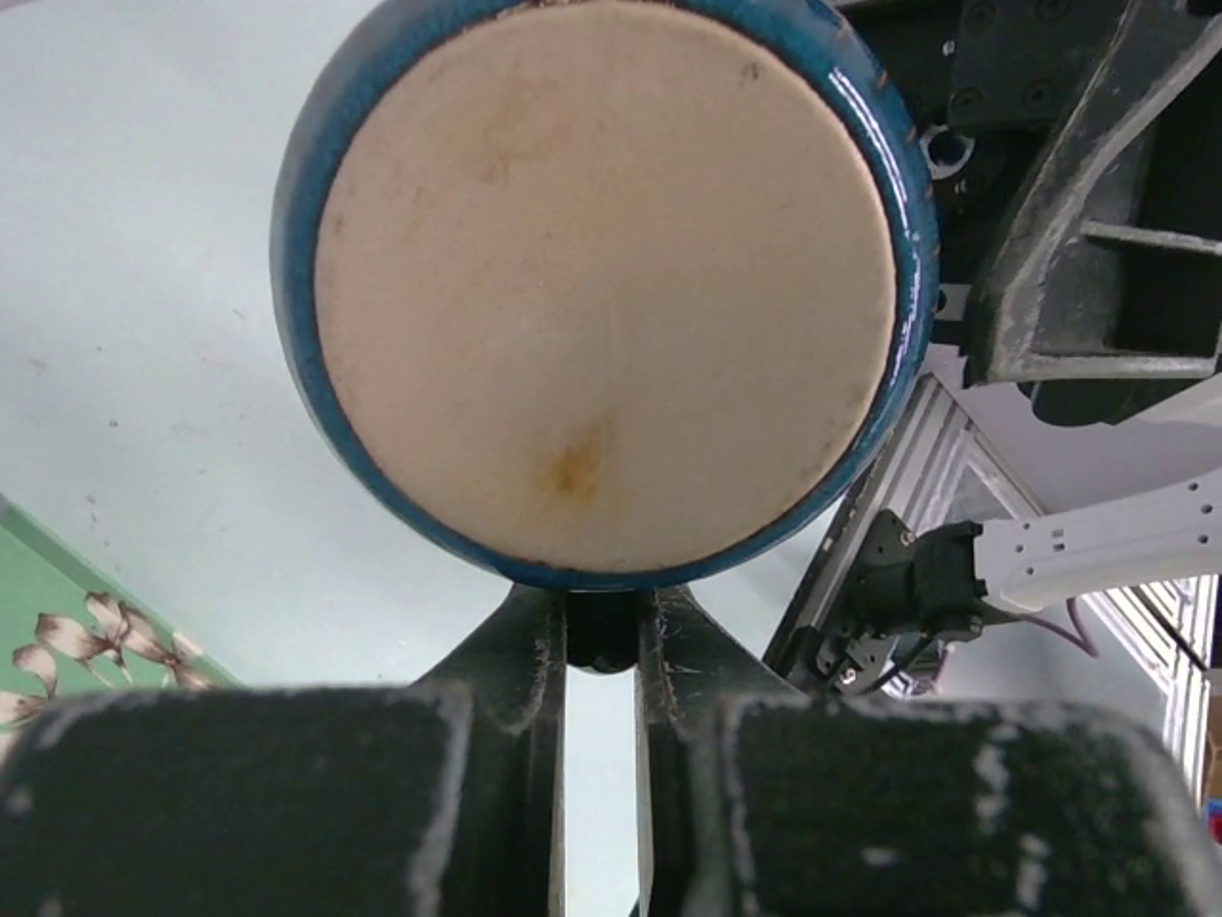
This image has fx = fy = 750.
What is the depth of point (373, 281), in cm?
8.5
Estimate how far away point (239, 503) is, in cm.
45.6
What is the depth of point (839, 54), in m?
0.079
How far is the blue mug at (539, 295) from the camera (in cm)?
9.0
